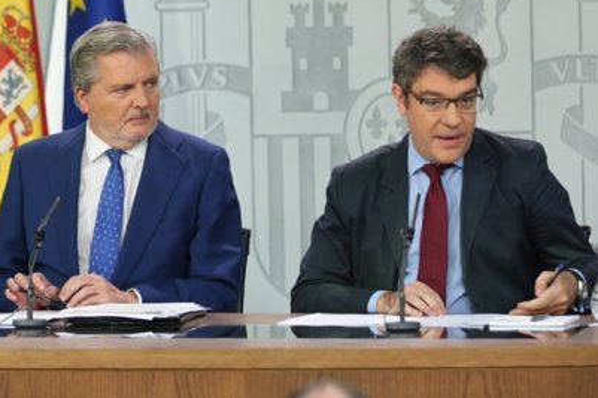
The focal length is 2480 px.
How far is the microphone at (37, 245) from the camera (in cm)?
510.1
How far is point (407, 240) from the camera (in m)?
4.951
